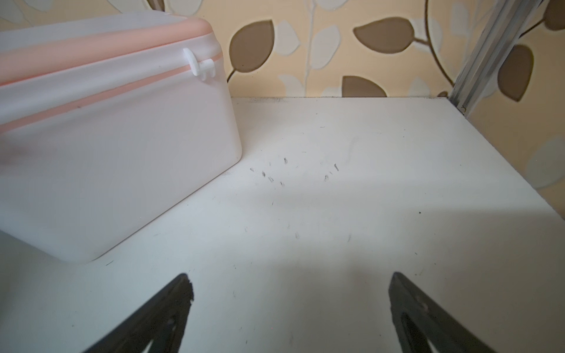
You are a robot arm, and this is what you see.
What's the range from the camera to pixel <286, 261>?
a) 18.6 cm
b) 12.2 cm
a
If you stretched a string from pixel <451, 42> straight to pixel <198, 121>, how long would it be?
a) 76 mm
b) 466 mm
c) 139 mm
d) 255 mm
b
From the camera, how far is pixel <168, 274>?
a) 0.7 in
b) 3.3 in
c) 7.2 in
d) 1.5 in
c
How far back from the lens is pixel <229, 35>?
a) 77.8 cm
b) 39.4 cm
b
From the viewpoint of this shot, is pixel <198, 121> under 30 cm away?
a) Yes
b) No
a
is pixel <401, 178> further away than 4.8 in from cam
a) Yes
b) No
a
